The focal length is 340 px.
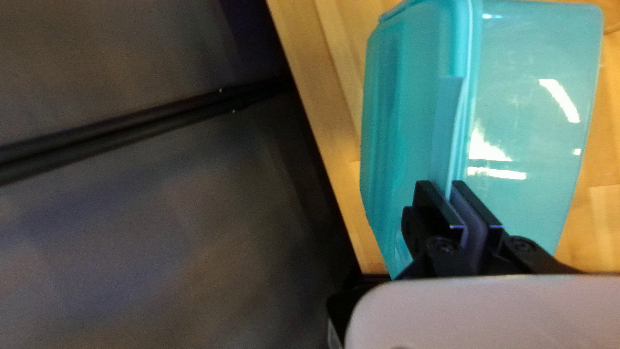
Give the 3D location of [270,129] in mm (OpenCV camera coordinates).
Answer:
(-77, -106, 692)

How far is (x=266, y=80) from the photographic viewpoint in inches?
27.33

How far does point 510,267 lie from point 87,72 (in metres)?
0.486

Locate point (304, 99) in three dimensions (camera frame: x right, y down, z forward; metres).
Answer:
(-0.005, -0.127, 0.526)

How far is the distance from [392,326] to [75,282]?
0.433m

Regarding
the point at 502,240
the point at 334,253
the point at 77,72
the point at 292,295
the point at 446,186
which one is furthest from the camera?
the point at 334,253

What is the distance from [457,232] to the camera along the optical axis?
119 mm

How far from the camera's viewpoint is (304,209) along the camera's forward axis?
736 mm

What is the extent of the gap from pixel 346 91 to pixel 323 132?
0.076 metres

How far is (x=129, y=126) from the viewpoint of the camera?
0.455 metres

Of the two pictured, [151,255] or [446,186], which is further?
[151,255]

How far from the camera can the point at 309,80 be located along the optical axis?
510 mm

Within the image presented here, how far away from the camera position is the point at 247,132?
642 millimetres

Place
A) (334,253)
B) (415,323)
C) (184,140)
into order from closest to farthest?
(415,323) < (184,140) < (334,253)

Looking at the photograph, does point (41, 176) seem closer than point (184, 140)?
Yes

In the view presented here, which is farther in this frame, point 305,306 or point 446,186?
point 305,306

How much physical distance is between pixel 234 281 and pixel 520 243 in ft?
1.668

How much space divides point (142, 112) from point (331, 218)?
469mm

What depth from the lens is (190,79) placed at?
1.801ft

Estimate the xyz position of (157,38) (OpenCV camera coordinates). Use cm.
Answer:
(-22.3, -21.0, 50.0)

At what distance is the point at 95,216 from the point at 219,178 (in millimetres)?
199

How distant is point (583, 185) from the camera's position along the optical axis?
39.1 cm

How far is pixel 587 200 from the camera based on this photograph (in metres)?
0.394
